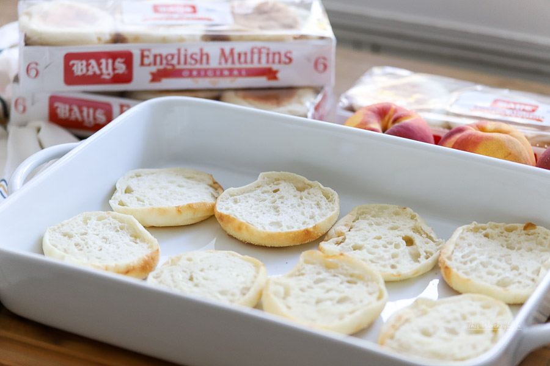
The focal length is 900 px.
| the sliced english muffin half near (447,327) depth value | 55.1 cm |
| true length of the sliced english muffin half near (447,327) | 8.2 cm |
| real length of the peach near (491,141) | 6.9 cm |
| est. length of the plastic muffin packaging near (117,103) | 28.5 cm |
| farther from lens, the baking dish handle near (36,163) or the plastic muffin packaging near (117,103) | The plastic muffin packaging |
